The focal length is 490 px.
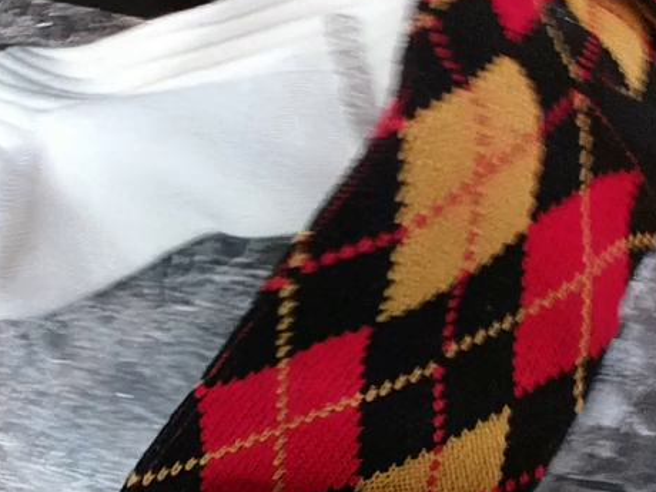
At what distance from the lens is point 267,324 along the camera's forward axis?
0.315ft

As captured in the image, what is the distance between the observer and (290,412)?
0.304ft

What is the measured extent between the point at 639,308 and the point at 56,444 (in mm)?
147

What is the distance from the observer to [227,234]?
0.111 meters

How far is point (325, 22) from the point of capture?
0.111 meters

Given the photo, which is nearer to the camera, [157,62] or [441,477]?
[441,477]

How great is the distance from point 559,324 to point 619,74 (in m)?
0.066

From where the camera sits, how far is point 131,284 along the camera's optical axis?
109 mm

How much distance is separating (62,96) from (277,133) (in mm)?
60

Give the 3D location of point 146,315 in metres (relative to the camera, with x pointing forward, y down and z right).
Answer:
(0.107, 0.016, -0.042)

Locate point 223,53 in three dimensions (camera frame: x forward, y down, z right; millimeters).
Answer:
(110, -47, -24)

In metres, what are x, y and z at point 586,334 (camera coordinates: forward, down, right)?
(0.096, 0.018, 0.057)

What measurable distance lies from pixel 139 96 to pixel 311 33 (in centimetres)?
4.4

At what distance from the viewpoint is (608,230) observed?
0.323 feet

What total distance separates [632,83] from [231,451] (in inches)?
5.10

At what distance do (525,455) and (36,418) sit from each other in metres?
0.116

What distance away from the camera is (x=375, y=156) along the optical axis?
0.102 metres

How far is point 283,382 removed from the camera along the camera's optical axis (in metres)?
0.094

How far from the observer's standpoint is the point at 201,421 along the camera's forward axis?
9.3 centimetres
